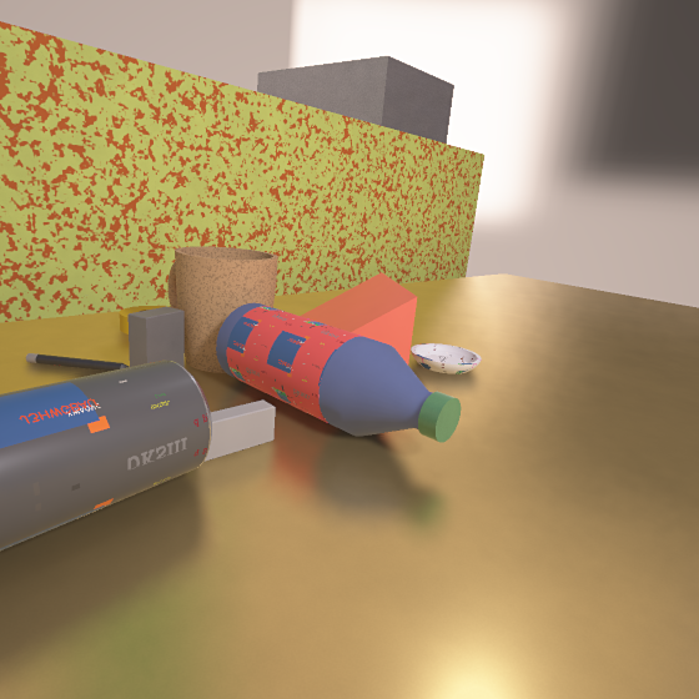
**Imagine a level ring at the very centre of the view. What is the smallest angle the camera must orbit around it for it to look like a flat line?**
16 degrees

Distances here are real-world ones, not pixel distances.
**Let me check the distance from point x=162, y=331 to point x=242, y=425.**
15cm

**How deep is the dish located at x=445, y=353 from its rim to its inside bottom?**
1cm

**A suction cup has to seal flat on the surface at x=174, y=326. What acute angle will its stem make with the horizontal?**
0 degrees

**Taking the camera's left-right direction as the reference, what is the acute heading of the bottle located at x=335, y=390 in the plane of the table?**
42 degrees

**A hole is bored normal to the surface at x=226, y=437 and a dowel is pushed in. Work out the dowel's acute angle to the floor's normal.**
90 degrees

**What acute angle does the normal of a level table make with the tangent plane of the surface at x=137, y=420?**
34 degrees

